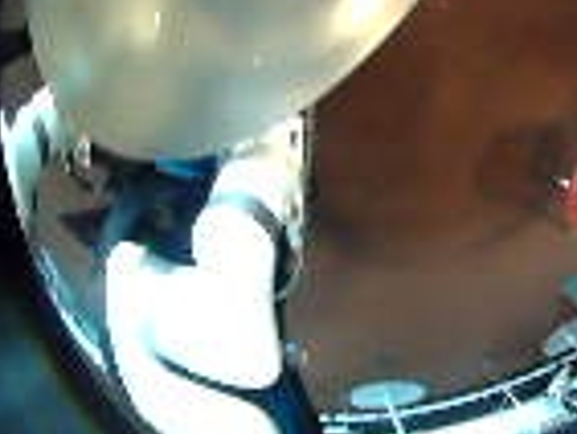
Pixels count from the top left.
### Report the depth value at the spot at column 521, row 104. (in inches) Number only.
39.2

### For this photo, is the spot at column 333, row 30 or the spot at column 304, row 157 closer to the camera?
spot at column 333, row 30

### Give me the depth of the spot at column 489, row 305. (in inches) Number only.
73.3

